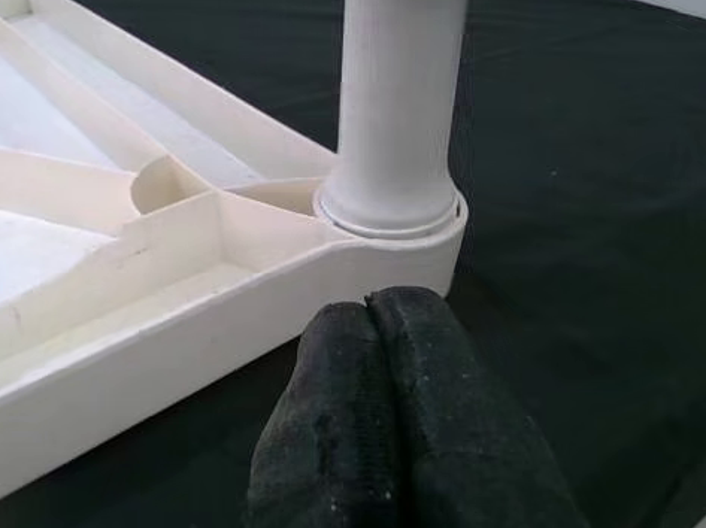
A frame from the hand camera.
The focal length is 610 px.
Input: Estimate depth: the spot at pixel <606, 387>. I need it in cm.
Output: It's 18.4 cm away.
Input: Please compare the spot at pixel <666, 127> and the spot at pixel <406, 54> and say which is nearer to the camera.
Output: It's the spot at pixel <406, 54>.
Input: how far is it the spot at pixel <666, 127> to the spot at pixel <152, 57>
I need it in cm.
Output: Estimated: 29.0 cm.
Input: What's the range from the camera to the spot at pixel <570, 202> (cm)?
Output: The spot at pixel <570, 202> sits about 27.2 cm away.
Input: Does the spot at pixel <152, 57> fall at a range of less than 20 cm from the camera? Write 1 for yes and 0 for no.
Output: 0
